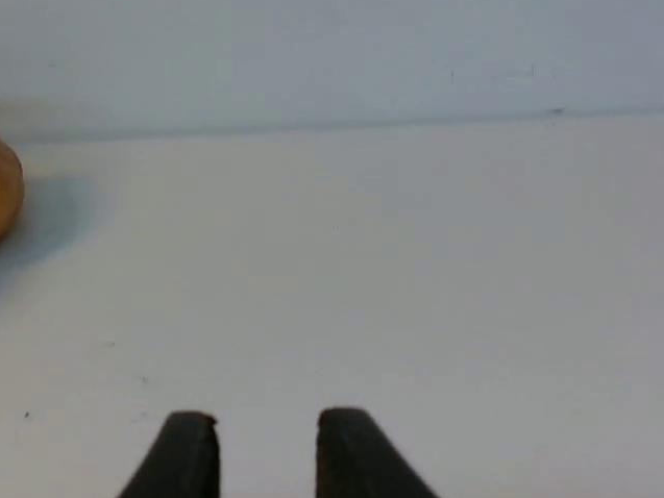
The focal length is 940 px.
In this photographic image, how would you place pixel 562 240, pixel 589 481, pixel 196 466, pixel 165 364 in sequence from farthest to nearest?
pixel 562 240
pixel 165 364
pixel 589 481
pixel 196 466

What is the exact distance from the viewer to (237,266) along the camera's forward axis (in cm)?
43.5

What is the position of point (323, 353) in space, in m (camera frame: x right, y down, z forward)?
(-0.003, 0.042, 0.377)

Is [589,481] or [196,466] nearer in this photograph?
[196,466]

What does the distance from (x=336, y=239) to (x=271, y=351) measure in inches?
3.60

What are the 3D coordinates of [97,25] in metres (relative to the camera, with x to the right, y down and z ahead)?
(-0.133, -0.128, 0.526)

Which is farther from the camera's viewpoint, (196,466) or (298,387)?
(298,387)

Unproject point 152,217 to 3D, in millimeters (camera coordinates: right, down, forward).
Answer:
(-91, -16, 474)

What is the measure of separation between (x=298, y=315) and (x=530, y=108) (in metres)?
0.241

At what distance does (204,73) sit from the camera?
1.797ft

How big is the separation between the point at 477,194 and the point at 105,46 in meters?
0.227

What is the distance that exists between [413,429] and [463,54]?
0.277 metres

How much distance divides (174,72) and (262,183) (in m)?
0.097

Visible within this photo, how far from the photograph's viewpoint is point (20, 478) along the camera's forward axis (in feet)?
1.038

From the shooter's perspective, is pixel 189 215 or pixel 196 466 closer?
pixel 196 466

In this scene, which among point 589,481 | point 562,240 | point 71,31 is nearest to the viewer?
point 589,481

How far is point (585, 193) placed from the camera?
487mm

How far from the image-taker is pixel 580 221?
0.465 m

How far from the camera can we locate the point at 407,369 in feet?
1.207

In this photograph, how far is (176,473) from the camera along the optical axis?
9.1 cm

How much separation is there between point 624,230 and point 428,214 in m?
0.088

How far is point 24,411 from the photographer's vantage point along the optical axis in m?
0.347

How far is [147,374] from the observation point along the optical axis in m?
0.366
